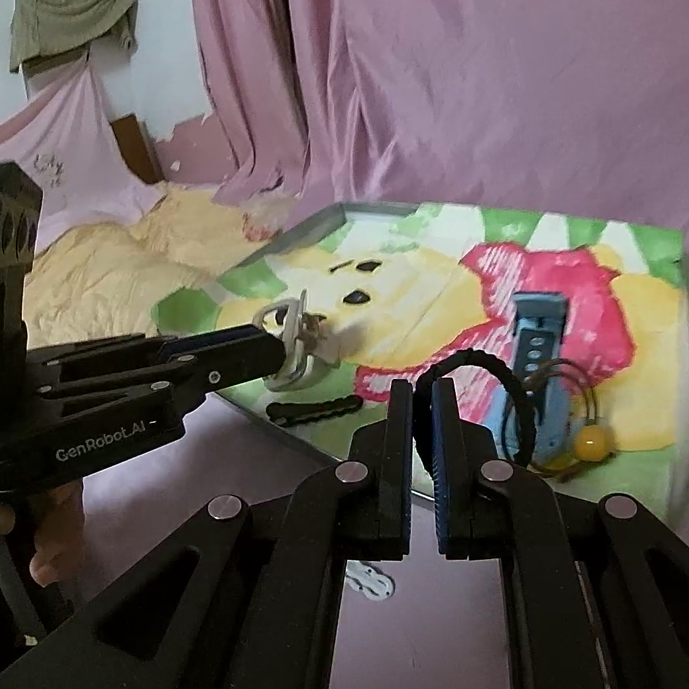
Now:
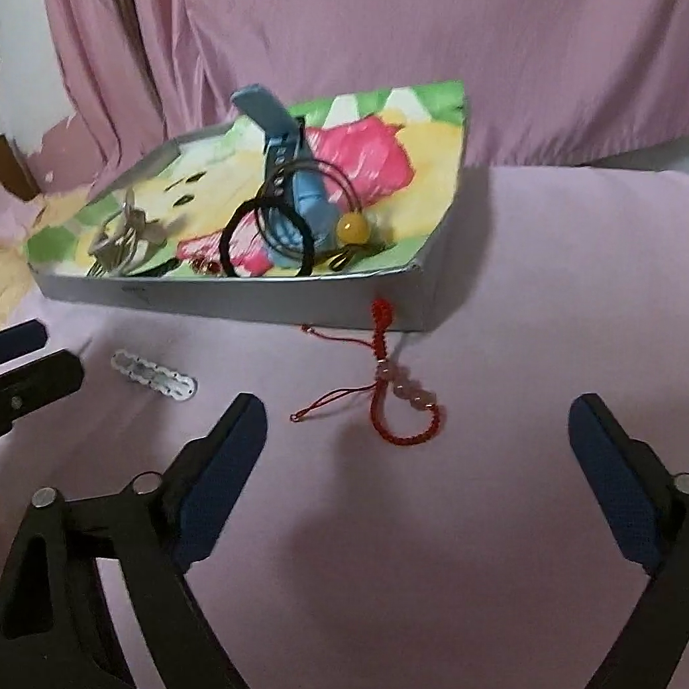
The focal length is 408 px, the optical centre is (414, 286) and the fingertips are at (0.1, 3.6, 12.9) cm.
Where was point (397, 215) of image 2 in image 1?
[619, 409]
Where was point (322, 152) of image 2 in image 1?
[529, 283]
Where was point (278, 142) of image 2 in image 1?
[533, 327]
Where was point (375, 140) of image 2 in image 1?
[589, 286]
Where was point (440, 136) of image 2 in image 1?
[658, 297]
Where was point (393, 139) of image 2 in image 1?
[608, 289]
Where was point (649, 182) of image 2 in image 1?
out of view
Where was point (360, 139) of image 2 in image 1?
[571, 278]
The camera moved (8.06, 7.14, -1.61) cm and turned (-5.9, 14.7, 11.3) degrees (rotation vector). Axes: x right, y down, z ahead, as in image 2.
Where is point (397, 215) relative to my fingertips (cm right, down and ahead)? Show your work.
In image 1: (619, 409)
Lens distortion: too large to triangulate
Depth ≈ 24.4 cm
Right of the camera = (x − centre x) × depth / focal length = (397 − 414) × 24.4 / 408 = -1.0 cm
Down from the camera = (y − centre y) × depth / focal length = (215 − 286) × 24.4 / 408 = -4.2 cm
Offset = (right, down, depth) − fingertips = (-1.0, -4.2, 24.4) − (0.1, 3.6, 12.9) = (-1.1, -7.8, 11.5) cm
Is that point where the fingertips would close? no
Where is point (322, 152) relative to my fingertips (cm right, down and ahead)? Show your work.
In image 1: (529, 283)
Lens distortion: too large to triangulate
Depth ≈ 33.4 cm
Right of the camera ≈ -7.9 cm
Down from the camera ≈ -11.7 cm
Offset = (right, down, depth) − fingertips = (-7.9, -11.7, 33.4) − (0.1, 3.6, 12.9) = (-8.0, -15.3, 20.5) cm
Is that point where the fingertips would close? no
